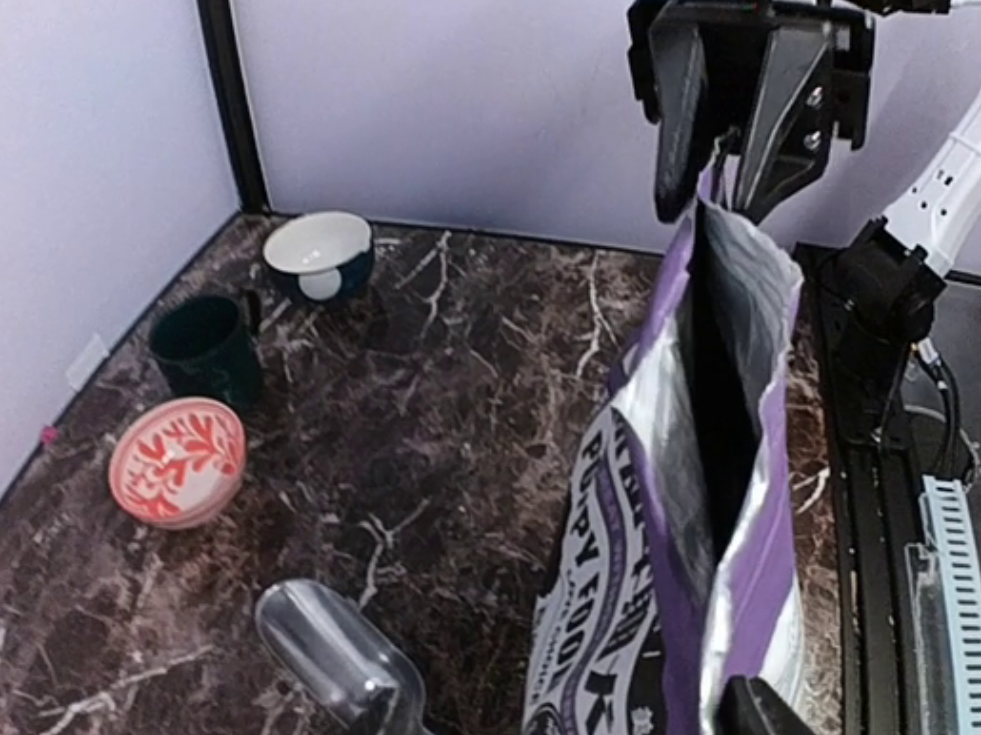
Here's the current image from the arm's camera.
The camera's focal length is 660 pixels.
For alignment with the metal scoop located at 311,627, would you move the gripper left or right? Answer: left
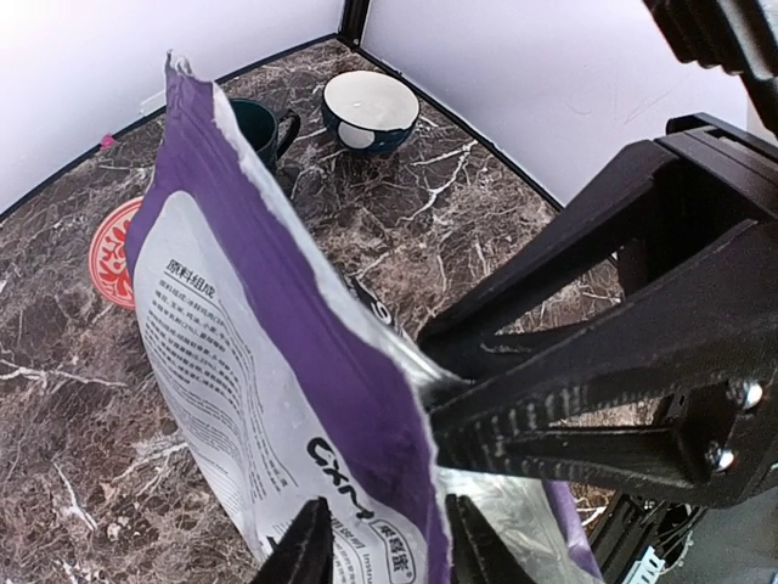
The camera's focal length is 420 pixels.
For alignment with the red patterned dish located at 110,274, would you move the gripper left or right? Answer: left
